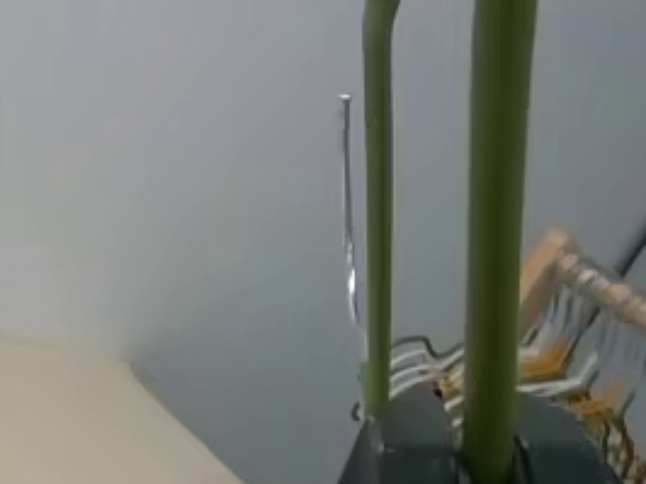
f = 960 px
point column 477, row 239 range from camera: 7.3 centimeters
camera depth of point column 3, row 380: 70.1 centimeters
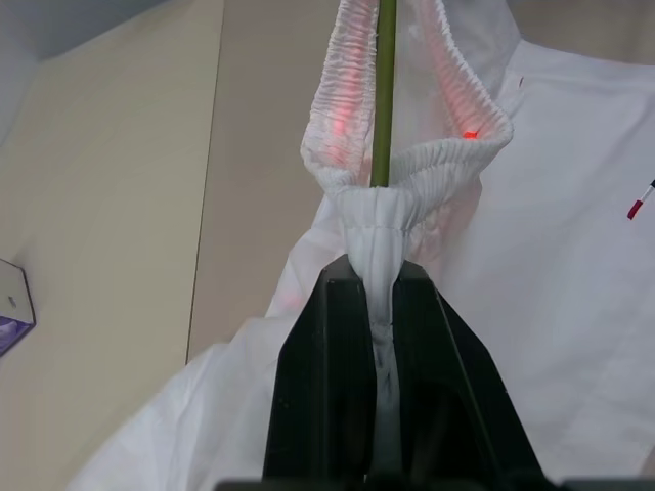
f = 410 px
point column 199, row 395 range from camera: 22.4 centimeters
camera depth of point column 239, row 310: 27.1 centimeters
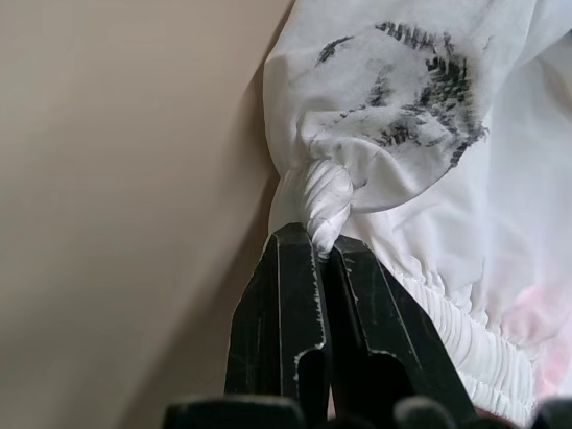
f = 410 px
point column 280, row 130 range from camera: 10.7 centimeters
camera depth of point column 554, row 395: 16.7 centimeters
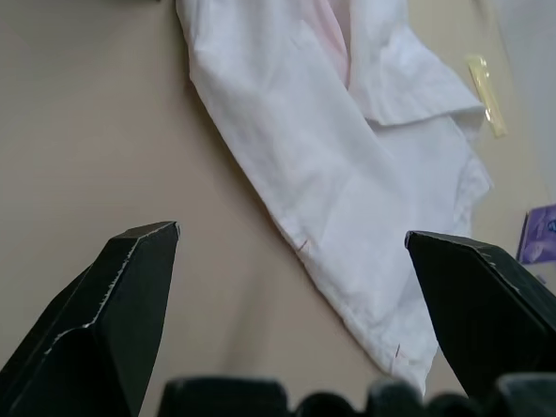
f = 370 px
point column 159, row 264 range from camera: 8.3 centimeters
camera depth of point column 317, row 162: 22.7 centimeters
